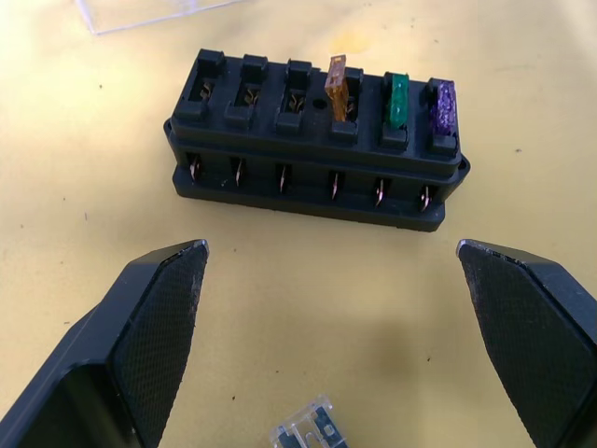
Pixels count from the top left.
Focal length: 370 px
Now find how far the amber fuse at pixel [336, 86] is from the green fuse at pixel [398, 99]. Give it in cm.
2.0
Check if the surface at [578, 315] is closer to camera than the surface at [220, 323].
Yes.
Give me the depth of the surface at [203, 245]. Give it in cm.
9.7
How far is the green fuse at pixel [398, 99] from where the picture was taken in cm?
11.2
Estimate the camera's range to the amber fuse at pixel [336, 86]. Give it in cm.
10.8
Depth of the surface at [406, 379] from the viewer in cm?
10.2
